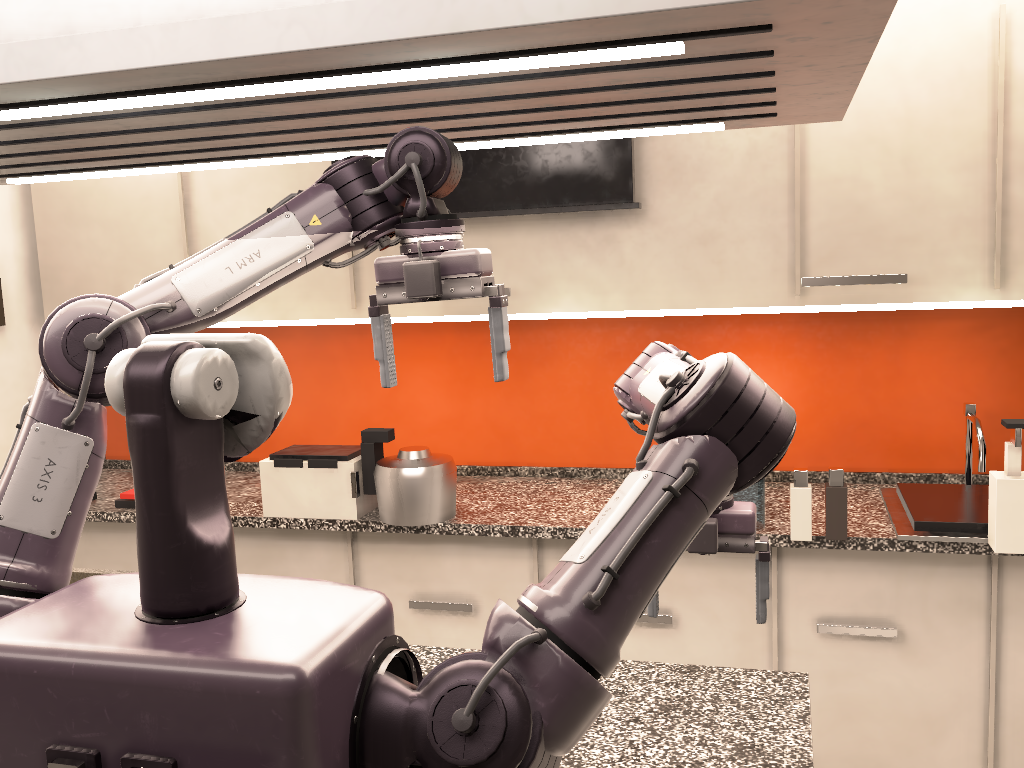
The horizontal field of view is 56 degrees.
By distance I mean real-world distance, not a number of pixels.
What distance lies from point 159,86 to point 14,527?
47.9 cm

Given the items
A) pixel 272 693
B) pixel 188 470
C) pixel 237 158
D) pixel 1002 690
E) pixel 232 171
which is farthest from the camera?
pixel 232 171

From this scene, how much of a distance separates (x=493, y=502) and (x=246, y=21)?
269.1cm

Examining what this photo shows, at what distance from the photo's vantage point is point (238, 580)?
74.4 cm

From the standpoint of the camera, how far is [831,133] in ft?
10.321

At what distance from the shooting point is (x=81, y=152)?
153.2 centimetres

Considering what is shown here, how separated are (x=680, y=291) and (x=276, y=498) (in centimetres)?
157.6

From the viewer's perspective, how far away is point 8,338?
4006 mm

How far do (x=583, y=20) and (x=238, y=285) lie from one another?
15.41 inches

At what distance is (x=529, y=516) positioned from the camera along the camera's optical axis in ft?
10.693

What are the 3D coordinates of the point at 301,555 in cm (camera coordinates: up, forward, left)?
(-64.1, 362.6, 78.7)

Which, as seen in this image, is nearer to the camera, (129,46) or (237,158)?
(129,46)

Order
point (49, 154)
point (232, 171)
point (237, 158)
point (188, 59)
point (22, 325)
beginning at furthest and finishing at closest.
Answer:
point (22, 325), point (232, 171), point (237, 158), point (49, 154), point (188, 59)

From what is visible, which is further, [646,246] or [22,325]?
[22,325]

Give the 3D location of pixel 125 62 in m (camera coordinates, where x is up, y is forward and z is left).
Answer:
(0.308, 0.929, 0.370)

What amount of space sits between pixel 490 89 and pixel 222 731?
0.772m

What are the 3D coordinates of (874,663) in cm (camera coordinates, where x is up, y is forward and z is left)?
(-89.8, 311.4, -116.4)

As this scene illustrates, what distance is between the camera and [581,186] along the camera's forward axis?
330.2cm

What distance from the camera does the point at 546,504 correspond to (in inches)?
134.11

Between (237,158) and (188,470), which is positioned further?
(237,158)

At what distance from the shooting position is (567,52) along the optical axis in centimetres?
91.3

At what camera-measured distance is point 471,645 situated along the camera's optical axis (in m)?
3.488

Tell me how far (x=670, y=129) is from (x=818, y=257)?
73.07 inches
